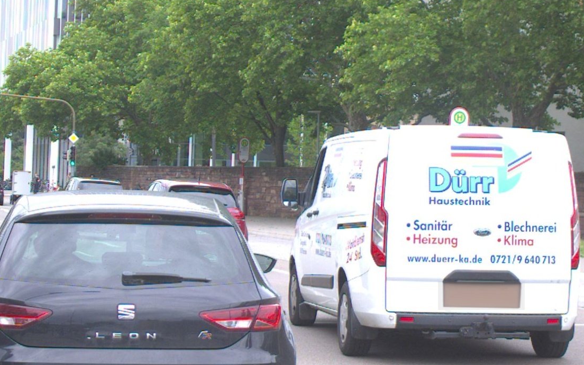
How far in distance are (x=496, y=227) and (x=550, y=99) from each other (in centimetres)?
5888

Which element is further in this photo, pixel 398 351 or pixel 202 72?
pixel 202 72

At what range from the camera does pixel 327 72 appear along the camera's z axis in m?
76.7

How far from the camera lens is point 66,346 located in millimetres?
7919

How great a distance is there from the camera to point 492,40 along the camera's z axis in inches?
2460

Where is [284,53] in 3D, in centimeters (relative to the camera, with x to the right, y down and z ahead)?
(-27, -472, 6654)

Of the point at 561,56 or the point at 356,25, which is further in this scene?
the point at 356,25

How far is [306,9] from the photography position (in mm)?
66409

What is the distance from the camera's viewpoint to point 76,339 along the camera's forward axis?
7.93 metres

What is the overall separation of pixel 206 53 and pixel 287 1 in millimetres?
9520

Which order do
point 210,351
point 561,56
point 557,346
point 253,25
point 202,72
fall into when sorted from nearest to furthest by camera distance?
point 210,351
point 557,346
point 561,56
point 253,25
point 202,72

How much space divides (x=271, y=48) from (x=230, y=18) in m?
2.56

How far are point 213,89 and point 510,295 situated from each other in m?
60.2

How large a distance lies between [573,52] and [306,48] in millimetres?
9528

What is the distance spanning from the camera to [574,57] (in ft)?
211

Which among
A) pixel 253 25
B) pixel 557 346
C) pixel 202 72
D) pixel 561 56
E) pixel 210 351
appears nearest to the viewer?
pixel 210 351

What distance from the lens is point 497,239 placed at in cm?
1445

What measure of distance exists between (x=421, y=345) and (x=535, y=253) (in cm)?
138

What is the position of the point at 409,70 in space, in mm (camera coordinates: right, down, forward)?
(3796, -3594, 58633)

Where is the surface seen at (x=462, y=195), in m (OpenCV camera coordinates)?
(1.35, 0.11, 14.46)

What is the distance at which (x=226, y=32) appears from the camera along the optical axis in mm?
69128

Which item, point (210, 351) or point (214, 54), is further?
point (214, 54)

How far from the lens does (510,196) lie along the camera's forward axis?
14492 mm
